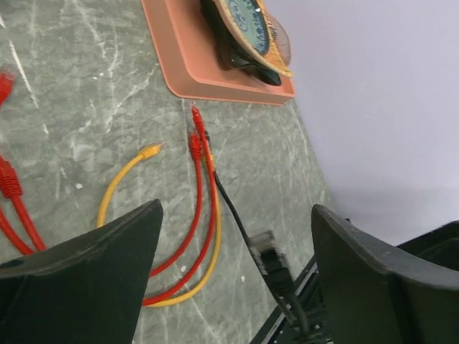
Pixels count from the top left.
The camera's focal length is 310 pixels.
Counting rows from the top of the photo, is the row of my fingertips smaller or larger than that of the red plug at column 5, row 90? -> larger
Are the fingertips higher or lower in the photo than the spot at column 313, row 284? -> higher
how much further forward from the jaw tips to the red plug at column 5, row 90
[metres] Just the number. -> 0.123
